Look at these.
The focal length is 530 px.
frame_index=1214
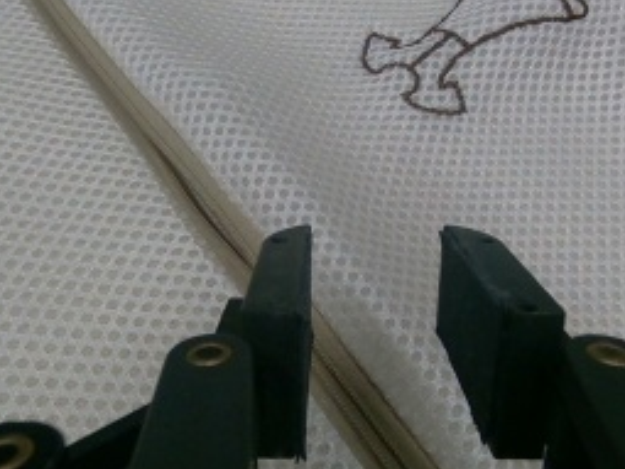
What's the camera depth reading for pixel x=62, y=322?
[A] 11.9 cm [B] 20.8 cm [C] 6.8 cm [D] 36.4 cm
A
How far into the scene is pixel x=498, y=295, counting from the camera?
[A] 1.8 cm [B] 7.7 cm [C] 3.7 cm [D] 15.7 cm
B
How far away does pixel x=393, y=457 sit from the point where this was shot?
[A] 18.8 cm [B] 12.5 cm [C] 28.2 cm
B
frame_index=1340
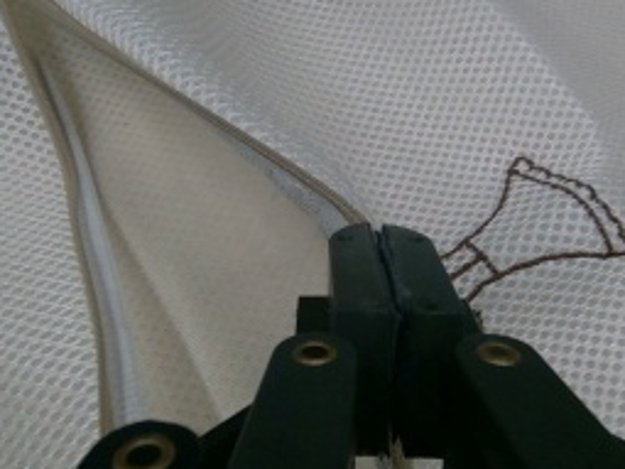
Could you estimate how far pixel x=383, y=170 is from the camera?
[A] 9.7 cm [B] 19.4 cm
B
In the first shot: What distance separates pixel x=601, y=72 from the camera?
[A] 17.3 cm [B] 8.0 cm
A
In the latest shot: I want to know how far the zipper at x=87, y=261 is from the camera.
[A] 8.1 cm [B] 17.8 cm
B
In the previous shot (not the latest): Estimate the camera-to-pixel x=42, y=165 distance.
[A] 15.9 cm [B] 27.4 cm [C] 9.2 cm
A
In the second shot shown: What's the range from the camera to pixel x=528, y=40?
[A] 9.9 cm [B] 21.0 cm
B
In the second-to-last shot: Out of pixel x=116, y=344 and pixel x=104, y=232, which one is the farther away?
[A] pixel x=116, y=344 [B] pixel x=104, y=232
B
